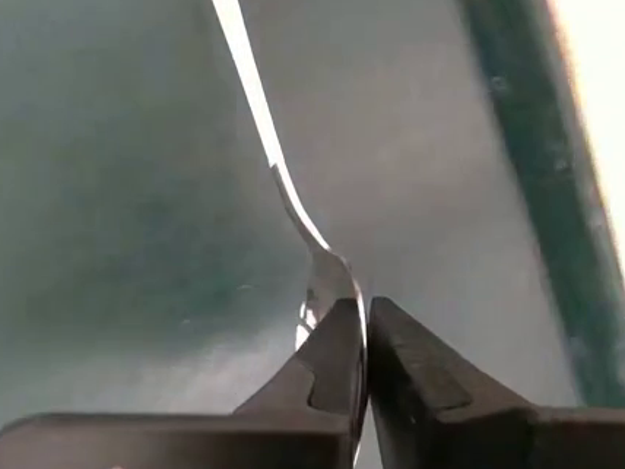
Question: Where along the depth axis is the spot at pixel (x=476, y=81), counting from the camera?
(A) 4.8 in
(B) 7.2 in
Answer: B

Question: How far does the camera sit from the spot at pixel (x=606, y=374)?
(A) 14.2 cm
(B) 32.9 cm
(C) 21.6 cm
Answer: C

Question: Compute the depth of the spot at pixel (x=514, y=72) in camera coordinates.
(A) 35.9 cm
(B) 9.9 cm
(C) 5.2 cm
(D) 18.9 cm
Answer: D

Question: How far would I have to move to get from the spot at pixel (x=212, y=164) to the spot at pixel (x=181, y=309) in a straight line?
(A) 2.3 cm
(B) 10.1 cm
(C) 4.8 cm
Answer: C

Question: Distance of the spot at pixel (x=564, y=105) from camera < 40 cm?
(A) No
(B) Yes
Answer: B

